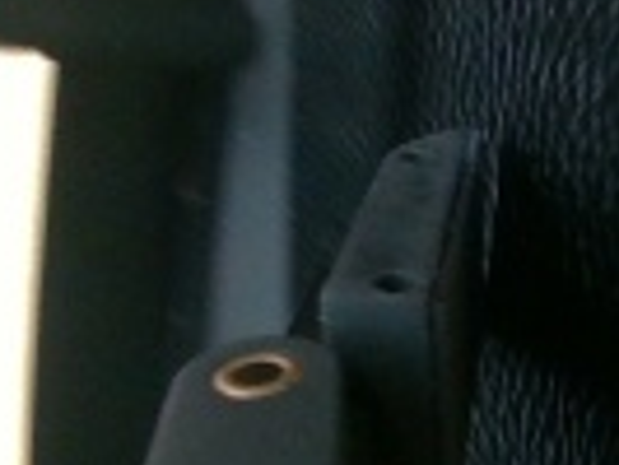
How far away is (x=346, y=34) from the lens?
0.516 ft

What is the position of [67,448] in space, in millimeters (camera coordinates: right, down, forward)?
(-40, 37, 192)

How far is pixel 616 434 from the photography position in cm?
8.8

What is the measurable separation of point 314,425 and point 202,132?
0.427 ft

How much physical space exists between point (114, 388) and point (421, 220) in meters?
0.12

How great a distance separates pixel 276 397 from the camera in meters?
0.07

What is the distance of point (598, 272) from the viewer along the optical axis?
90 mm

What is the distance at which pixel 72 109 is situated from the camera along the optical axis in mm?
175

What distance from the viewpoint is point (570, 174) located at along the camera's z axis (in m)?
0.09

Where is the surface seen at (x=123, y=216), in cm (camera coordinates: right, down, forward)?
(-3.1, -0.3, 18.9)

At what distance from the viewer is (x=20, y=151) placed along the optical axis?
0.831 ft

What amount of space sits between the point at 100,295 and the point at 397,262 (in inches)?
4.74

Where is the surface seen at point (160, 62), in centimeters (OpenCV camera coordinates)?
(-2.4, -2.9, 17.7)

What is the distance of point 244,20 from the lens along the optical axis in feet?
0.61

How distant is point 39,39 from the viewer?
0.16 meters
